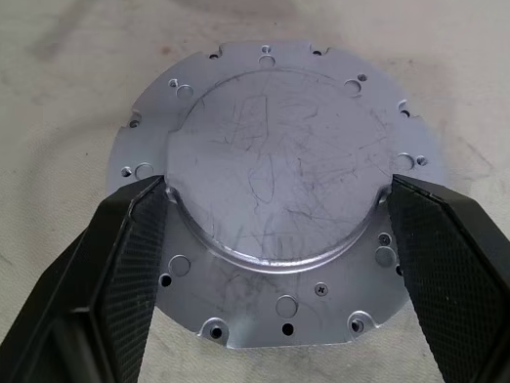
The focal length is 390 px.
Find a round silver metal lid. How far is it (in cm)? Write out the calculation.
Position in the image: (277, 142)
Edge pixels: (269, 43), (283, 344)
Span in the image = √((283 - 269)² + (344 - 43)²) = 301 px
True span ≈ 8.6 cm
Depth = focal length × true span / span in the image = 390 × 8.6 / 301 = 11.1 cm
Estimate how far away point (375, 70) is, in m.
0.122
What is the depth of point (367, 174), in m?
0.100
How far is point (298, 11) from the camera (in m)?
0.165
